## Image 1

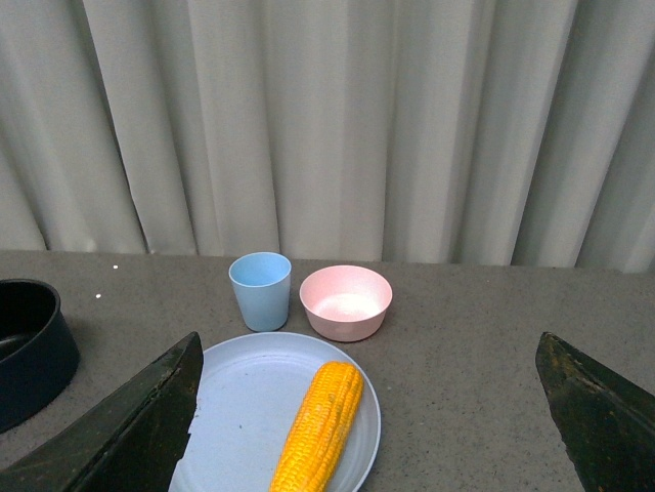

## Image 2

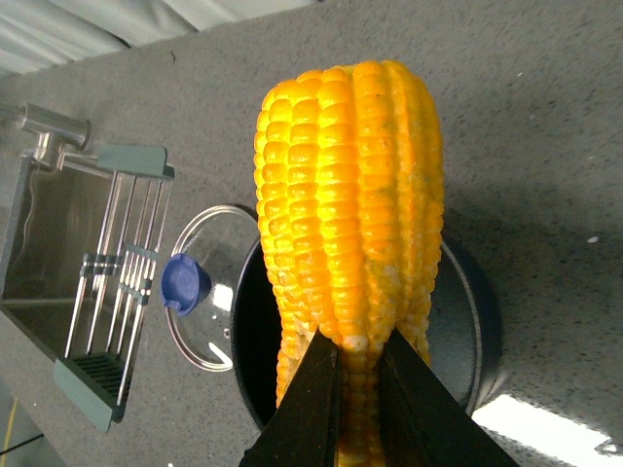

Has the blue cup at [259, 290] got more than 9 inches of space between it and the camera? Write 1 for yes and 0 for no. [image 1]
1
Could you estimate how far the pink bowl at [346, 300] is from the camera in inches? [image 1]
22.9 inches
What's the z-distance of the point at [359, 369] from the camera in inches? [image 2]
3.4 inches
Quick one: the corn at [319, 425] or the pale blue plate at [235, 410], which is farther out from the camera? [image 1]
the pale blue plate
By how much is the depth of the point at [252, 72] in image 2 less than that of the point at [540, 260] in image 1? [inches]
10.2 inches
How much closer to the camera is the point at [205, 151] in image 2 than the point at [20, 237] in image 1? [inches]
9.8 inches
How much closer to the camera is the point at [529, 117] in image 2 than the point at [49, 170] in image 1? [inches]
14.9 inches
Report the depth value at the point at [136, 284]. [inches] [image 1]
24.6 inches
